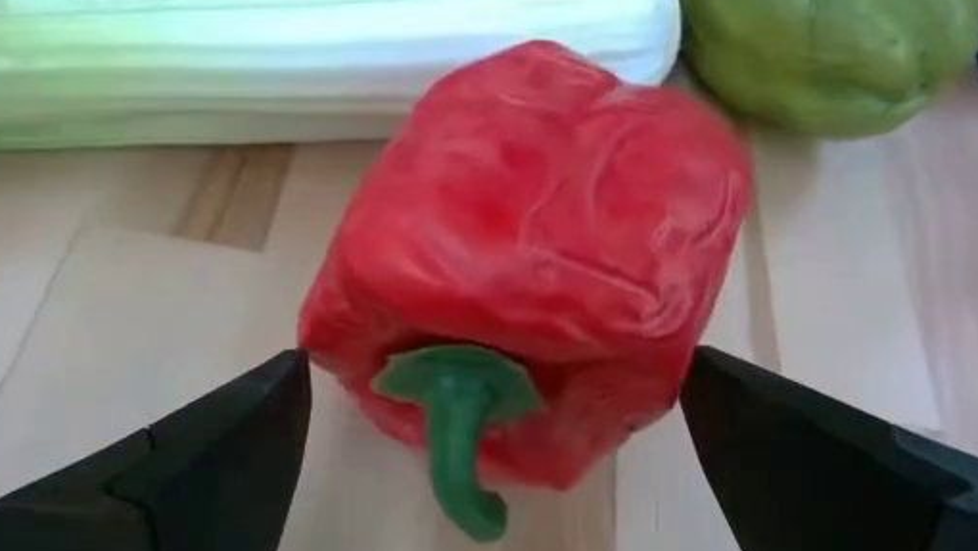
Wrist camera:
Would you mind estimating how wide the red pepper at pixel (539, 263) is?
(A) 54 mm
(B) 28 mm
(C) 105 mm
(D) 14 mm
A
